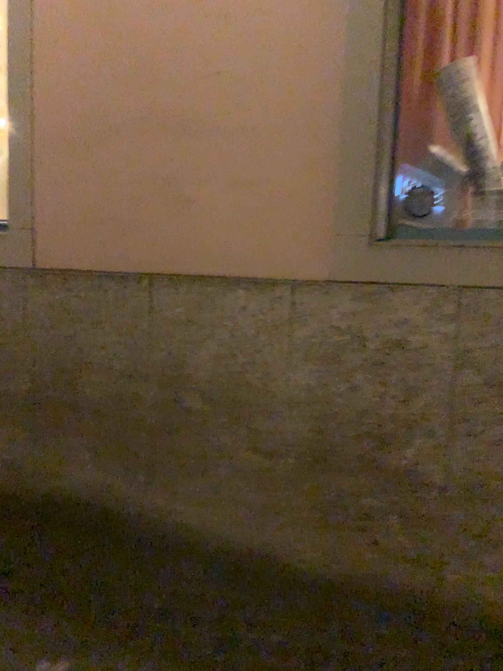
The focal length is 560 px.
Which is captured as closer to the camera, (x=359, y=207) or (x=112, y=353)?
(x=359, y=207)

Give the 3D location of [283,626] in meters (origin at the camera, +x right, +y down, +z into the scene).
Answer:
(0.12, 1.08, 2.02)

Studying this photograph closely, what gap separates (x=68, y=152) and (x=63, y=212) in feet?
0.86

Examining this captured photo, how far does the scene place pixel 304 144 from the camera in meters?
2.17

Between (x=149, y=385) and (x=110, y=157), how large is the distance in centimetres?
100

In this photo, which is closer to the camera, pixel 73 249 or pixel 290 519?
pixel 290 519

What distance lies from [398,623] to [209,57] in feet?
7.59

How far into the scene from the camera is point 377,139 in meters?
2.16

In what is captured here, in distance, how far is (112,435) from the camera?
2.46 meters

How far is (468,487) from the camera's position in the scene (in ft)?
6.80

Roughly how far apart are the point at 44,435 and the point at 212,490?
84 cm

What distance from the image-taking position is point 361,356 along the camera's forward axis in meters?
2.15

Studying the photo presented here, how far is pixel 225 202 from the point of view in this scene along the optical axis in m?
2.28

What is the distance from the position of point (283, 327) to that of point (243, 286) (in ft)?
0.77

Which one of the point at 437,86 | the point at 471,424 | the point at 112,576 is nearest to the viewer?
the point at 471,424

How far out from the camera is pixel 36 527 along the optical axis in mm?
2486

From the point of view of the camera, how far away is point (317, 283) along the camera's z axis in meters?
2.20

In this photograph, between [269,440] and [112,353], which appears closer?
[269,440]

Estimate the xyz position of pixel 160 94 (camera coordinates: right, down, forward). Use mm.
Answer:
(-376, -968, 2311)

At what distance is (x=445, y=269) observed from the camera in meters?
2.06

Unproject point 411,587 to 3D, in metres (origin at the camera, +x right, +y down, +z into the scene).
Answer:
(0.62, 1.00, 2.15)

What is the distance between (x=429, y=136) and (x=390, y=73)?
30cm

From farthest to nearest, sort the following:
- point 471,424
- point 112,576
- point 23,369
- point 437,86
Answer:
point 23,369, point 437,86, point 112,576, point 471,424
